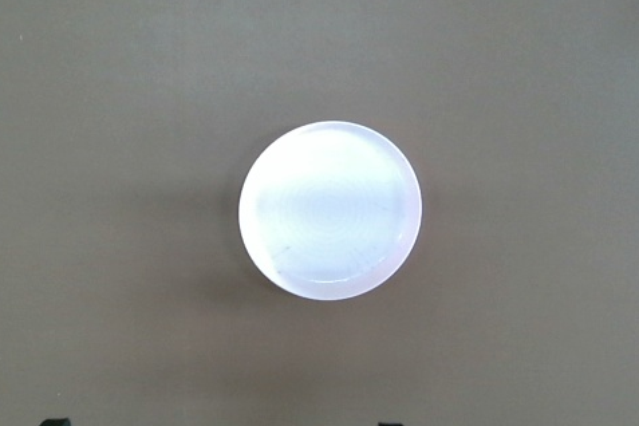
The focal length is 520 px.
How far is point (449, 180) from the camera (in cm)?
53.3
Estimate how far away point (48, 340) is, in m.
0.585
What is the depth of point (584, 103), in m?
0.512
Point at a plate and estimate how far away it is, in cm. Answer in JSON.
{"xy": [330, 200], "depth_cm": 53.5}
